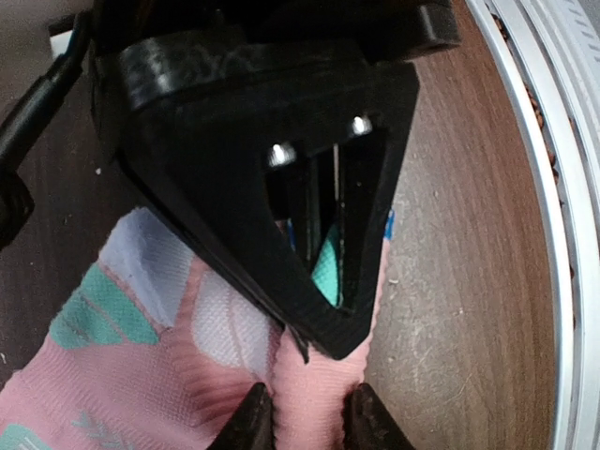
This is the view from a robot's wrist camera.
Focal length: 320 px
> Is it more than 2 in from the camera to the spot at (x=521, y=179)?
Yes.
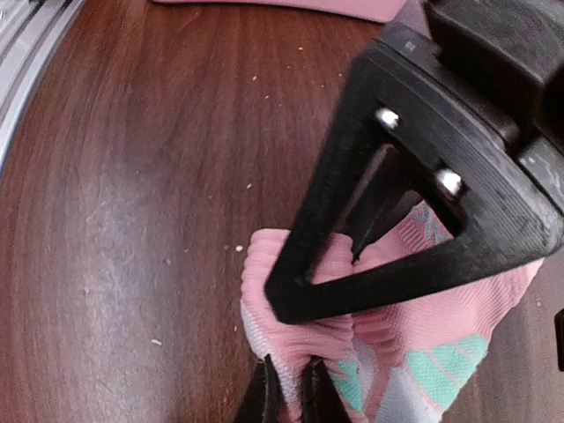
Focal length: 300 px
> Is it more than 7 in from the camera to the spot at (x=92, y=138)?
No.
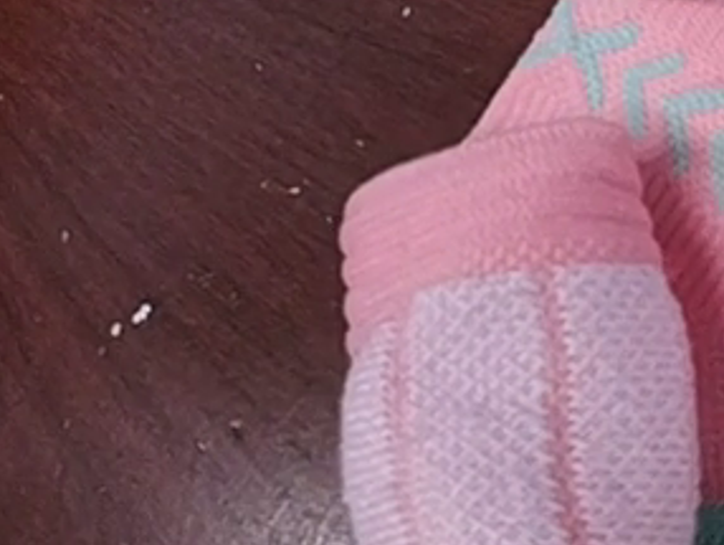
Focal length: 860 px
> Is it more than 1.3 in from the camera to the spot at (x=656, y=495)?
Yes.
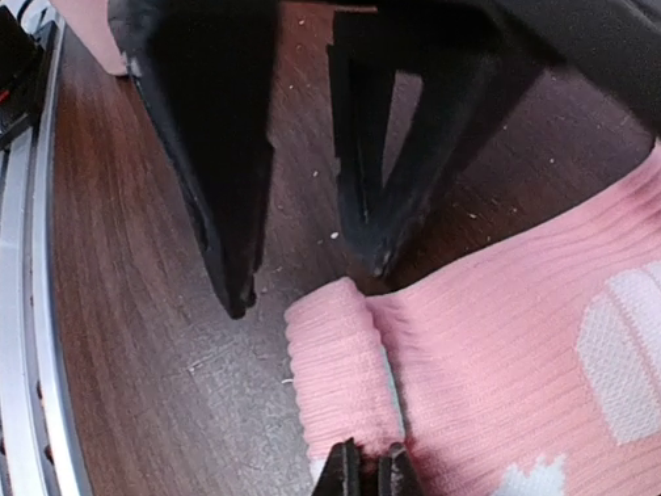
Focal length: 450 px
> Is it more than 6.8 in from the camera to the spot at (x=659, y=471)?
No.
